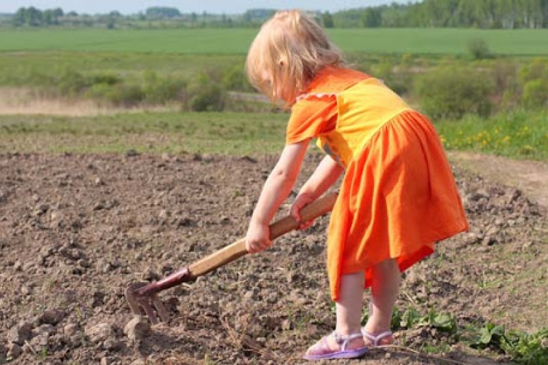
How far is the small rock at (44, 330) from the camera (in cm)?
510.4
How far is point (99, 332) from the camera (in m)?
5.017
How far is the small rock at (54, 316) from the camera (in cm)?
535.7
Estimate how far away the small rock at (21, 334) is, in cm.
505.4
